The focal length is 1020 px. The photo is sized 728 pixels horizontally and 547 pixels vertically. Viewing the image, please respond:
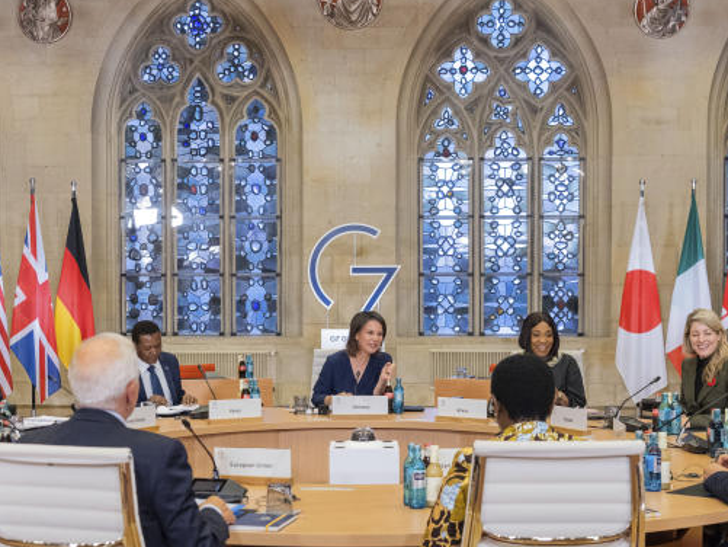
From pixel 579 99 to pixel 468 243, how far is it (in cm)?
177

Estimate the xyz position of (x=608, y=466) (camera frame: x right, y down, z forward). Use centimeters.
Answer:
(57, 45, 237)

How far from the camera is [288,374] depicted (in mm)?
9883

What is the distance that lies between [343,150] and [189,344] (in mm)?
2411

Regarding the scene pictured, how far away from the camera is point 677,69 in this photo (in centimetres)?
976

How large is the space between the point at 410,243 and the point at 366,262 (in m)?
0.52

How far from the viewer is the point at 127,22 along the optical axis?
9.99m

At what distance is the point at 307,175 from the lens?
9.82 m

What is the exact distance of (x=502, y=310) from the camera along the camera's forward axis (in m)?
10.2

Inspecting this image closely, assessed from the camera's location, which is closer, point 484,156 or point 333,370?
point 333,370

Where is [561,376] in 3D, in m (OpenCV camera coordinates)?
(1.11, 0.58, 5.70)

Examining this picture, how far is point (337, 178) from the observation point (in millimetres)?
9798

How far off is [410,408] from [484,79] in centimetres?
539

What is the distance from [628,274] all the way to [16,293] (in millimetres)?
5243

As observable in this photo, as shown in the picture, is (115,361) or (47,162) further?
(47,162)

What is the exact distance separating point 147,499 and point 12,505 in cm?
31

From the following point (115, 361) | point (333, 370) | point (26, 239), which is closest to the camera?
point (115, 361)

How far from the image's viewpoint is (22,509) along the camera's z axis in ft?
7.71

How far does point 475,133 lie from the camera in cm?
1021

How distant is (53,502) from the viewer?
233cm

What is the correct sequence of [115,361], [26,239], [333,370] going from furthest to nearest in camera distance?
[26,239]
[333,370]
[115,361]

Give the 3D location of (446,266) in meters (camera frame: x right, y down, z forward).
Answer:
(0.82, -0.06, 10.20)

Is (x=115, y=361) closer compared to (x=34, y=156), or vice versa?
(x=115, y=361)
